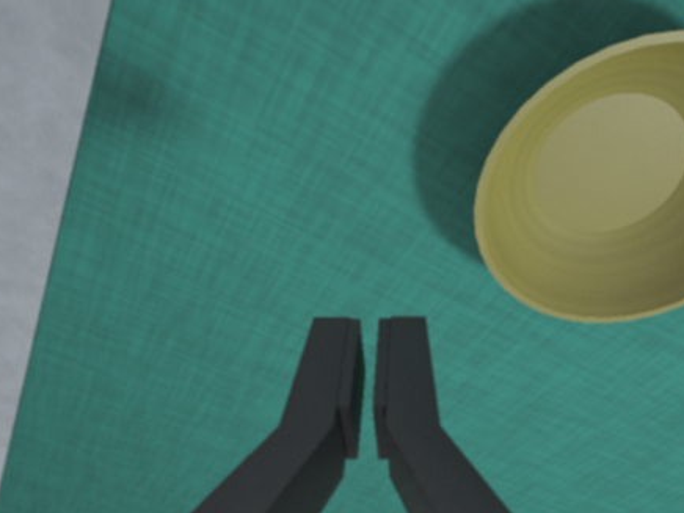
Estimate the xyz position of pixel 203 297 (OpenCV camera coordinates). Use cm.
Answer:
(-6.9, 2.1, 26.4)

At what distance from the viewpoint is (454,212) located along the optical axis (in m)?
0.220

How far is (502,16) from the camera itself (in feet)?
0.564

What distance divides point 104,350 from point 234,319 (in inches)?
3.16

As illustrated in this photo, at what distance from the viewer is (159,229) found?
0.795ft

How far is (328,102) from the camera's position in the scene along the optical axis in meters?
0.198

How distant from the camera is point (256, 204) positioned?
229 millimetres

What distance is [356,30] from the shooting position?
181mm

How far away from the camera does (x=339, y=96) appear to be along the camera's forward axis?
7.71 inches

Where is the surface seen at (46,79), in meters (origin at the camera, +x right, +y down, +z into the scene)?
(-0.554, -0.336, 1.035)

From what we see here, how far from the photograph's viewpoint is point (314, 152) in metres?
0.211
